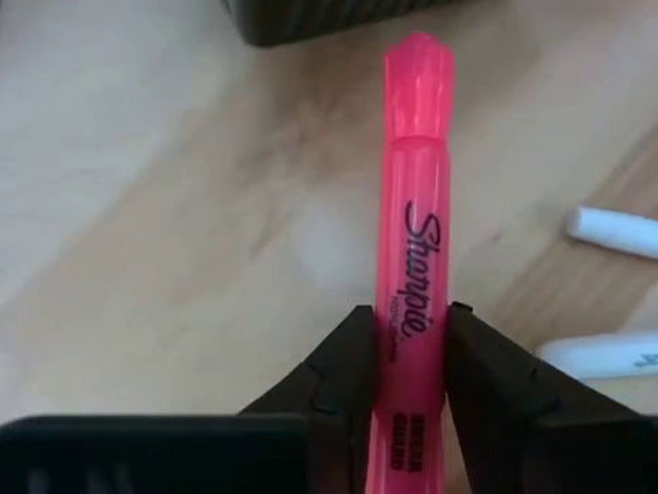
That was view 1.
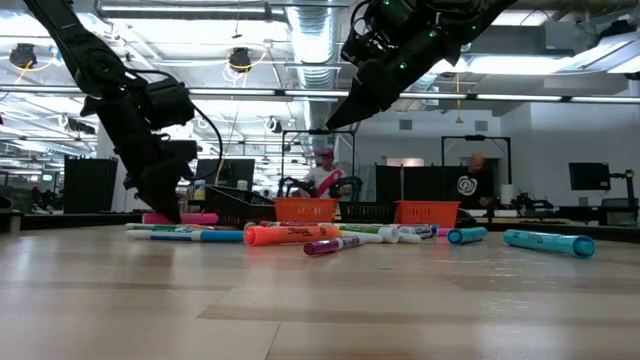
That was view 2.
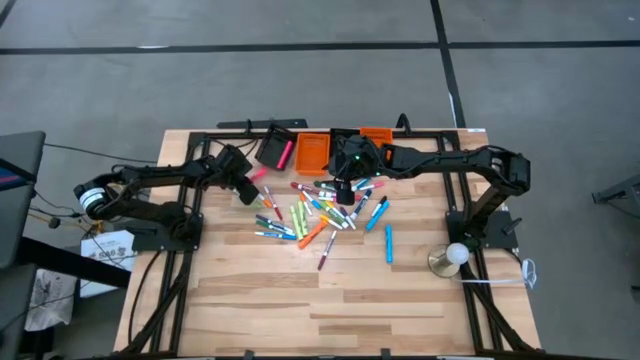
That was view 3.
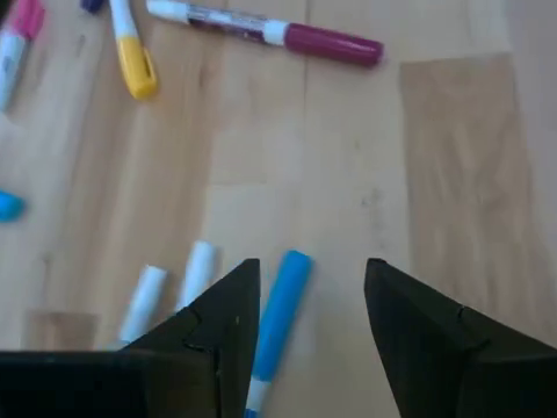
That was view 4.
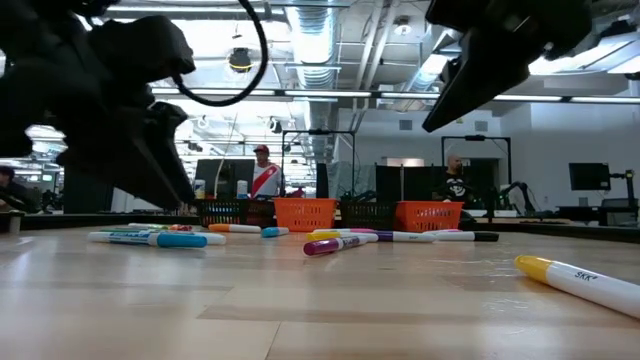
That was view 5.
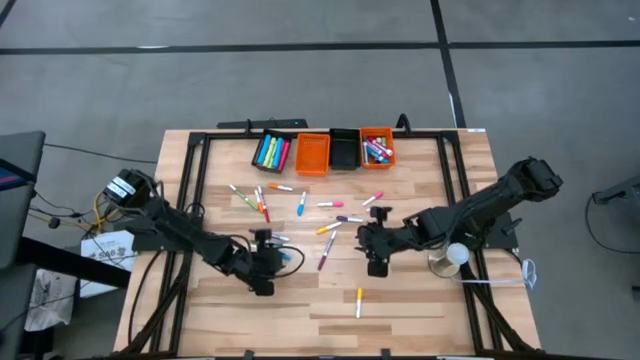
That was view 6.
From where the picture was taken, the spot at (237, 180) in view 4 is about 6.7 in away.
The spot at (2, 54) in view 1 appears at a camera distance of 5.6 in.
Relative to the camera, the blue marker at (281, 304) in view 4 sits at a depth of 5.5 in.
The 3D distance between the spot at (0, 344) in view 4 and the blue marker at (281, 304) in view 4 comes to 5.3 in.
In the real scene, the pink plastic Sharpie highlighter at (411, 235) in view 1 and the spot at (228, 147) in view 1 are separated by 2.5 in, point to point.
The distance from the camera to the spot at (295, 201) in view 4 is 6.3 in.
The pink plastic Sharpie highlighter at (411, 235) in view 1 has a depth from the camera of 3.7 in.
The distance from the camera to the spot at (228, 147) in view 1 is 5.1 in.
